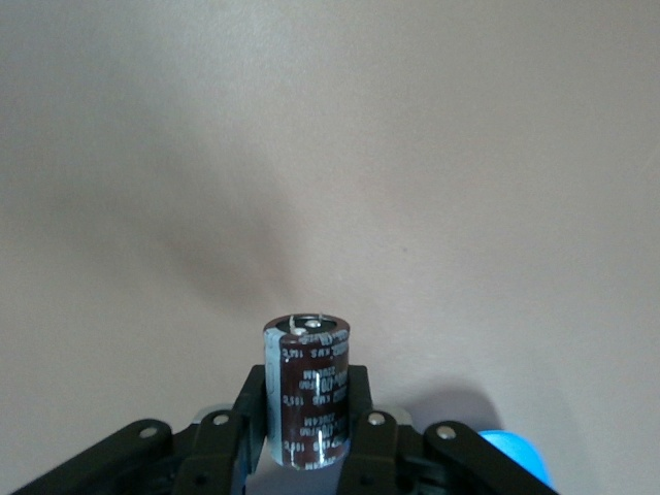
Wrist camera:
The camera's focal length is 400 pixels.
Prompt: Is point [200, 454] or is point [318, 344] the farther one from the camera? Reply in plain English.
Response: As for point [200, 454] and point [318, 344], the farther away is point [318, 344].

Prompt: Which one is farther, camera-wise: point [439, 103] or the capacitor at [307, 393]? Reply in plain English.
Response: Seen from the camera, of point [439, 103] and the capacitor at [307, 393] the further one is point [439, 103].

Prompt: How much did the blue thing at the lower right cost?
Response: The photo doesn't show its price, so I can't tell.

Prompt: Less than 27 cm from the camera: is that where point [102, 272] is?
Response: Yes.

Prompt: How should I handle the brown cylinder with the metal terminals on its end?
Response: Hold it gently by its sleeved sides and don't touch the metal terminals, as it may still hold a charge.

Prompt: How far away from the viewer does point [140, 282] sit? [centimeters] Reply in plain English.
Response: The distance between the camera and point [140, 282] comes out to 20.8 cm.

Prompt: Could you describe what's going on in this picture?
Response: A black gripper has its jaws on either side of a dark brown cylindrical component with pale printing and metal terminals, in front of a plain greyish-beige surface, with part of something bright blue at the lower right.

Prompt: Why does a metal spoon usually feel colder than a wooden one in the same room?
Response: Metal conducts heat away from your hand faster than wood does, so it feels colder even at the same temperature.

